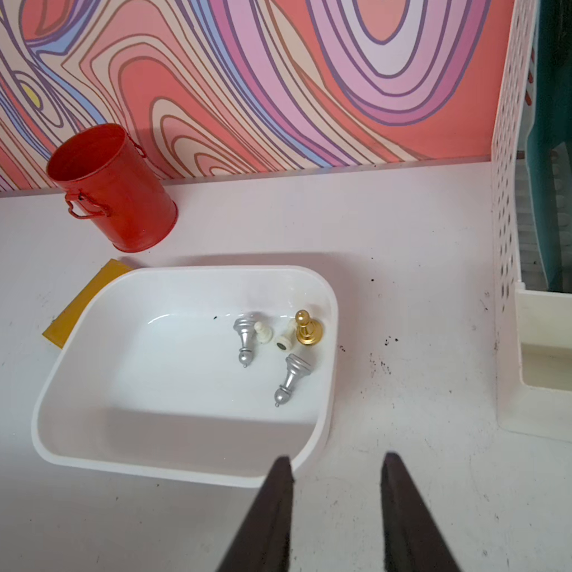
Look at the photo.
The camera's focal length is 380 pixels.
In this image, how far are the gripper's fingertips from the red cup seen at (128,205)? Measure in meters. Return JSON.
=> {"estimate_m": 0.444}
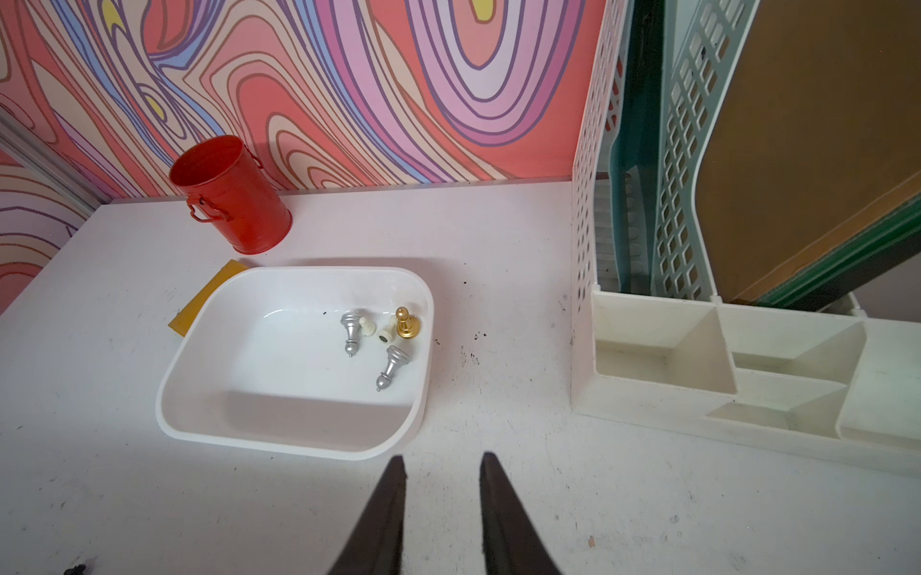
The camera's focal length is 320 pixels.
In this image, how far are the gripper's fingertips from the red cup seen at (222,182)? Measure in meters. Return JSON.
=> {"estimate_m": 0.428}
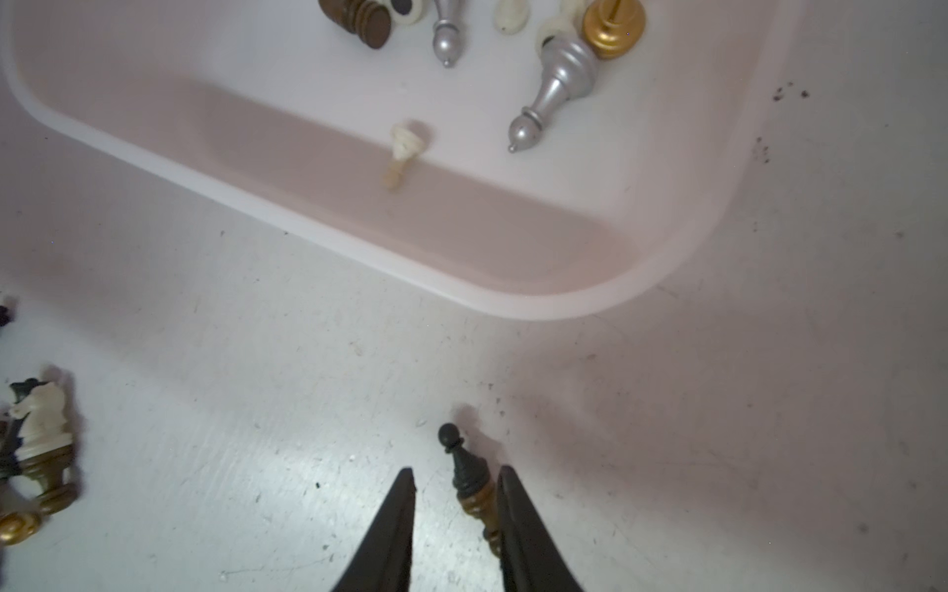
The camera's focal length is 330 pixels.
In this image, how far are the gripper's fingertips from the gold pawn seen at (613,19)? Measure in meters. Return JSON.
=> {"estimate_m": 0.176}
